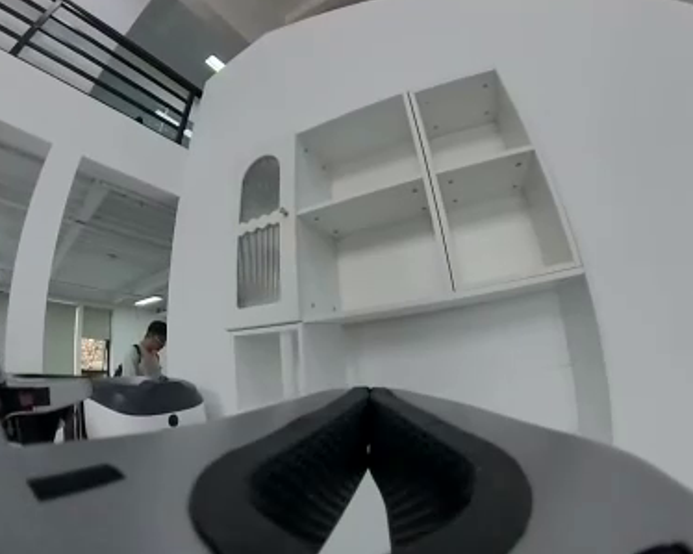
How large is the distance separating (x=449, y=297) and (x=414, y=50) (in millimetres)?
1212

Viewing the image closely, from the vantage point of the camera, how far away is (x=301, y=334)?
747 mm

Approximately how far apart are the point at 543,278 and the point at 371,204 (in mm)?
507

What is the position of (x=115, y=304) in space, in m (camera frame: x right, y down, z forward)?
(-5.436, 0.731, 5.686)

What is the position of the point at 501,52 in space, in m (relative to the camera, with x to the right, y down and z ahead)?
(0.622, -0.918, 0.837)

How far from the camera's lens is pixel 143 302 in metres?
5.727

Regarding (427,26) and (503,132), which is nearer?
(503,132)

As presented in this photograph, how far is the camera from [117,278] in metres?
4.604

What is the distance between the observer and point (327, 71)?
1341 millimetres

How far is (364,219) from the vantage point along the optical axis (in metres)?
0.903

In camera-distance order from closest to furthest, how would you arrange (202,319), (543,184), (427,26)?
(543,184) → (427,26) → (202,319)

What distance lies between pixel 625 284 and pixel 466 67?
39.49 inches

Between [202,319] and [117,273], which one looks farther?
[117,273]

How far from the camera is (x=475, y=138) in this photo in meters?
0.861

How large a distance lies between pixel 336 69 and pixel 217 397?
185.3cm

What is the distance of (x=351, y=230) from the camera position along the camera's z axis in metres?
0.977

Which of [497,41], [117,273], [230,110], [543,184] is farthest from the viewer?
[117,273]

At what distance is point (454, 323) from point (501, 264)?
233mm

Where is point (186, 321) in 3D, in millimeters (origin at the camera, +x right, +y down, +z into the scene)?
(-989, 283, 1625)

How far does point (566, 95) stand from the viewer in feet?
2.267

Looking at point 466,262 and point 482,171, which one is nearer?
point 482,171

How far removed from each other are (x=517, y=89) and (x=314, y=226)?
2.970 ft

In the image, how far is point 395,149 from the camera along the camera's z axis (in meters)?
0.990
